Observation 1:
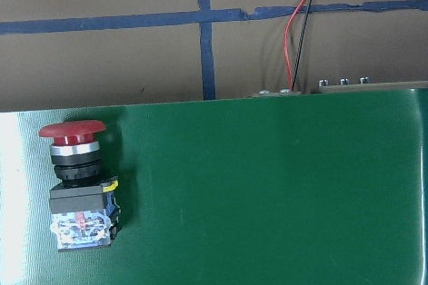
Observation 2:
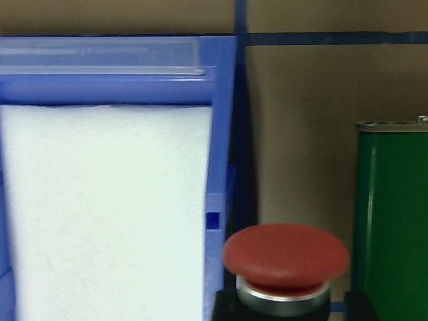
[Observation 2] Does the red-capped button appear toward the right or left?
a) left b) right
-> b
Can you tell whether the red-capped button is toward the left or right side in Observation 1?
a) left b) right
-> a
